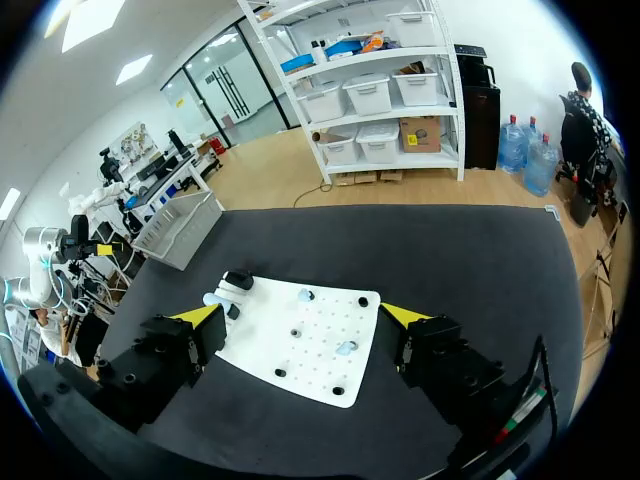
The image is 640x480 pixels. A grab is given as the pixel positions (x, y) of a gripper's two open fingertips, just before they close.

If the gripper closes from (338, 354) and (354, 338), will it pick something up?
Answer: No

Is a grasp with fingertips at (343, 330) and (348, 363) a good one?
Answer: Yes

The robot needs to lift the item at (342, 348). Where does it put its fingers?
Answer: [[346, 361], [347, 332]]

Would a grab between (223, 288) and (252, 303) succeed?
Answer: No

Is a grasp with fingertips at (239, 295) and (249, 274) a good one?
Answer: Yes

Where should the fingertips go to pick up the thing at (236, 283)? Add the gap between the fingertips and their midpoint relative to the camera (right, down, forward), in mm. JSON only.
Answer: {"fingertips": [[238, 270], [246, 297]], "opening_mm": 72, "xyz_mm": [-116, 89, 360]}

